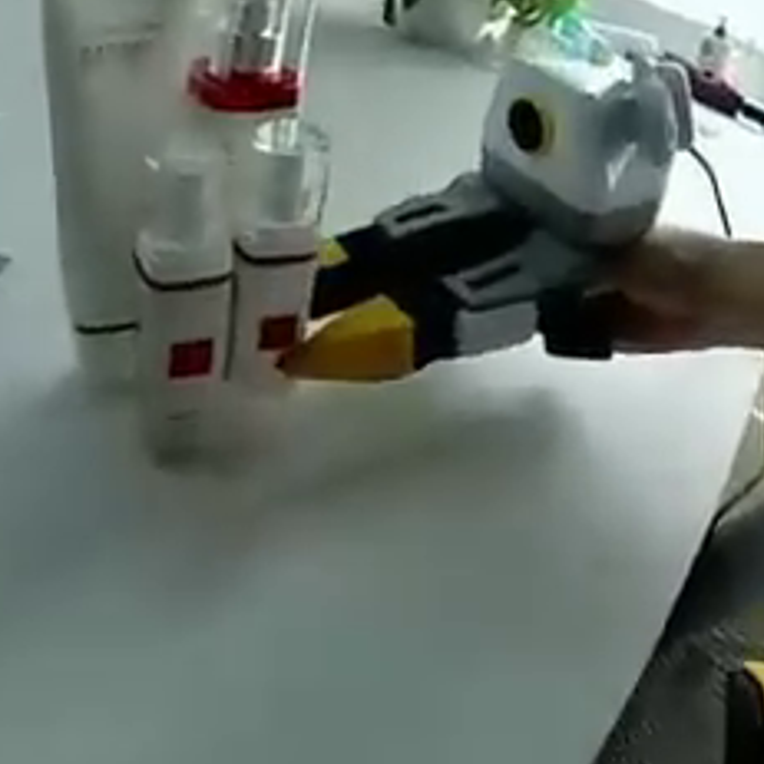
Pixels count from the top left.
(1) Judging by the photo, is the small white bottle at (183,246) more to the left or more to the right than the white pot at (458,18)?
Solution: left
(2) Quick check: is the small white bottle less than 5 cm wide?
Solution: yes
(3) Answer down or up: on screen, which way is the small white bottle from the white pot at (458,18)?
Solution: down
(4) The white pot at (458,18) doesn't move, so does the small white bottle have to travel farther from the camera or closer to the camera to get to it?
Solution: farther
